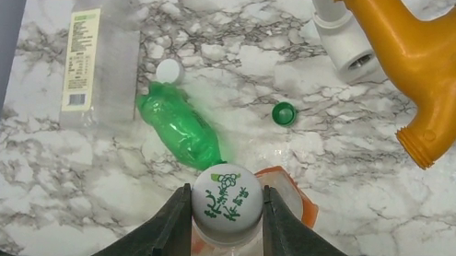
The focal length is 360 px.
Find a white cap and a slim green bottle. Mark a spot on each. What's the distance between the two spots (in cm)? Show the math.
White cap: at (227, 193), depth ≈ 14.2 cm
Slim green bottle: at (190, 138), depth ≈ 45.0 cm
Offset in the image plane ≈ 6.9 cm
Depth offset = 45.0 - 14.2 = 30.8 cm
Distance = sqrt(offset in the image plane^2 + depth offset^2) = sqrt(6.9^2 + 30.8^2) = 31.6 cm
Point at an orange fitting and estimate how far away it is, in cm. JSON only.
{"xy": [433, 58], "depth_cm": 14.0}
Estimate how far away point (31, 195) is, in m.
0.590
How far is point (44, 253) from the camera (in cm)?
57.1
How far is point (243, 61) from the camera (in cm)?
49.4
